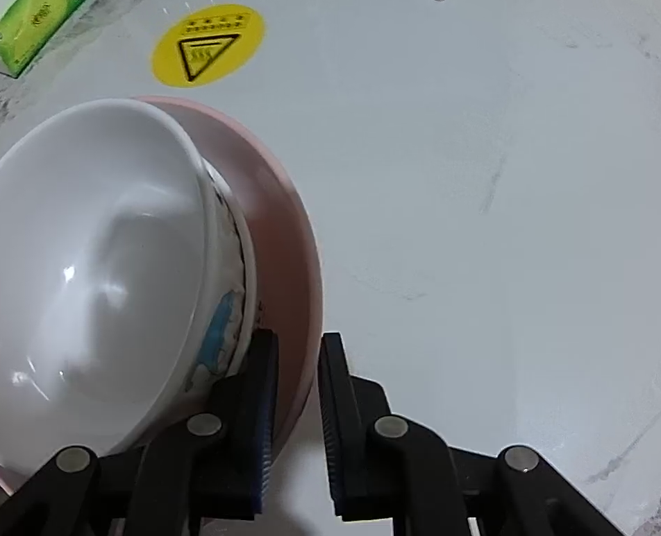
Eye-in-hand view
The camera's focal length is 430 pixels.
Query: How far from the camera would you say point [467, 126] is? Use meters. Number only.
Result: 0.243
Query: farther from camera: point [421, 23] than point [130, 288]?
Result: yep
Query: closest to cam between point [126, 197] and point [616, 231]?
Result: point [126, 197]
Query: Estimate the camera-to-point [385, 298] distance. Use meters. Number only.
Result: 0.220
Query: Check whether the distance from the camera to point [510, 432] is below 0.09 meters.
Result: nope
